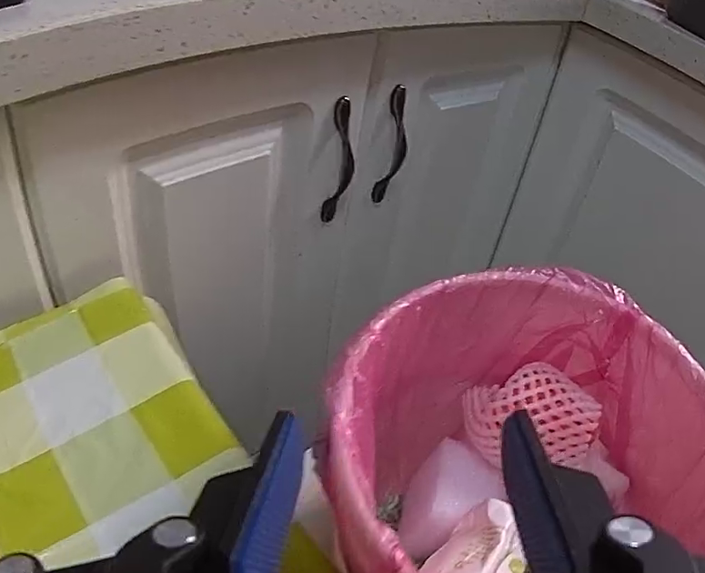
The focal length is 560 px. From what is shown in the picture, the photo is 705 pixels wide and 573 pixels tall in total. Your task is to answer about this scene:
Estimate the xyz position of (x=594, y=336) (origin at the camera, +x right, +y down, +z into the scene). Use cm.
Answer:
(15.9, 3.3, 34.6)

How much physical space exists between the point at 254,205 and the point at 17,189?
206mm

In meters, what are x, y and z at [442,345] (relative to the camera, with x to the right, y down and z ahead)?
(0.058, 0.038, 0.361)

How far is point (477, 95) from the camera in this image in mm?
575

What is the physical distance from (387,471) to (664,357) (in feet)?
0.678

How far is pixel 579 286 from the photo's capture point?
1.116 ft

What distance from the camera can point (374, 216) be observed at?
0.590 m

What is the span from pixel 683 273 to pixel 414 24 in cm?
43.9

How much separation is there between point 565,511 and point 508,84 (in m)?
0.596

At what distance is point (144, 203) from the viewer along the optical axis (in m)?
0.393

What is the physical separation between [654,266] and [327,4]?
1.660ft

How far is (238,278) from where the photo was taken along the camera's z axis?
1.678ft

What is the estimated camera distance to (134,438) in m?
0.305

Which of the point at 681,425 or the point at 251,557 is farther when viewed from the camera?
the point at 681,425

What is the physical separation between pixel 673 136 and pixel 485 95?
0.732ft

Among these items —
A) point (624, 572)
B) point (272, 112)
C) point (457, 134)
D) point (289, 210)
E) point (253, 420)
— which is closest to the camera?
point (624, 572)

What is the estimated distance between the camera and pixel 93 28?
0.258 metres

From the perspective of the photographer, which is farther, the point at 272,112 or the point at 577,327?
the point at 272,112

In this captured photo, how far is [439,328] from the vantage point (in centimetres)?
34.7

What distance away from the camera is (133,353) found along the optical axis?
13.80 inches

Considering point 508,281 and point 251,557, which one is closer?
point 251,557

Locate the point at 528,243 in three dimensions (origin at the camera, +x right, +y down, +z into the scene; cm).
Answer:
(25.1, -6.3, 77.9)

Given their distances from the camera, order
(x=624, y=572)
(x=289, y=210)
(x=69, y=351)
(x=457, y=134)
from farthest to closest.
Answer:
(x=457, y=134)
(x=289, y=210)
(x=69, y=351)
(x=624, y=572)
